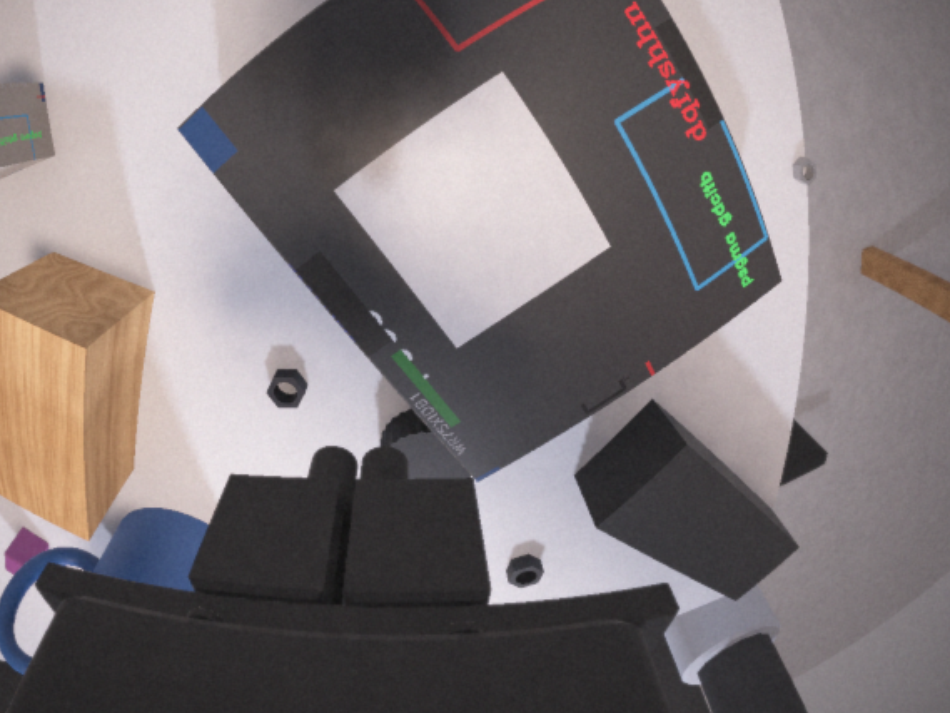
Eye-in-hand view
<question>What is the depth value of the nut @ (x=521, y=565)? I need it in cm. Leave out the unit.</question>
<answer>21.5</answer>
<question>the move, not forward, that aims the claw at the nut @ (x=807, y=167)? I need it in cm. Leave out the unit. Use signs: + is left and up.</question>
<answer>[-16.7, +6.8]</answer>
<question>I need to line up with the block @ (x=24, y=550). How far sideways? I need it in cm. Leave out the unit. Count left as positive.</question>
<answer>+21.8</answer>
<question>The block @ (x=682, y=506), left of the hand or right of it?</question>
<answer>right</answer>
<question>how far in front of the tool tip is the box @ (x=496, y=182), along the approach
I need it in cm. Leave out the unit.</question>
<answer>3.6</answer>
